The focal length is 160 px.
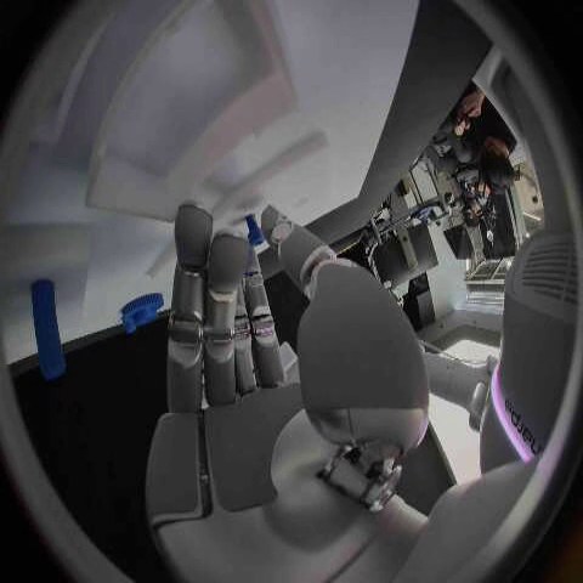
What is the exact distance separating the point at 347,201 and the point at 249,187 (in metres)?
0.174

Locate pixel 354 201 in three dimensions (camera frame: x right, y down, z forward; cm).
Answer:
(11.0, -12.0, 24.8)

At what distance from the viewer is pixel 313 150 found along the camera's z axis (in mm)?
88

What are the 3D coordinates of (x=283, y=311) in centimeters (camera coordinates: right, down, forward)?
(-5.9, 19.9, 188.1)

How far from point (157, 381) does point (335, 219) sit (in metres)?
0.848

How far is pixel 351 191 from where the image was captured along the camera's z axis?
7.33 inches

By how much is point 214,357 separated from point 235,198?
8.0 centimetres

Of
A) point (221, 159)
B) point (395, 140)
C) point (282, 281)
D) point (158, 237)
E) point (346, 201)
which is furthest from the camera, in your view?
point (282, 281)

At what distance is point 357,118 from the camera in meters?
0.072

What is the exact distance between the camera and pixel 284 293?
2064mm

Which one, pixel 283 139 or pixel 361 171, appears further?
pixel 361 171

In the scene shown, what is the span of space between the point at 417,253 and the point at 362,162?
1.350 meters

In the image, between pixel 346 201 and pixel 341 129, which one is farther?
pixel 346 201

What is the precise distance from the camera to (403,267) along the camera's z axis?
3.554 ft

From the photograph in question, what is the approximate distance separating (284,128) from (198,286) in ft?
0.245

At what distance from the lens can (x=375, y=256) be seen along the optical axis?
1.176 meters

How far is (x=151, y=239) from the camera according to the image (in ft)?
0.278

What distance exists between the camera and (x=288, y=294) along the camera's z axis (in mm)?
2140

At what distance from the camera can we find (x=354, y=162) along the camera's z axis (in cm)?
12.0

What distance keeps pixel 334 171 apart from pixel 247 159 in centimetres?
8.4

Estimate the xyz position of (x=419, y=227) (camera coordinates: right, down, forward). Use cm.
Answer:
(106.4, -40.6, 104.9)

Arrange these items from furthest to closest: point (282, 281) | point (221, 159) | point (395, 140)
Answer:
point (282, 281), point (395, 140), point (221, 159)

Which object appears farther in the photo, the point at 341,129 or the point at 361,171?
the point at 361,171
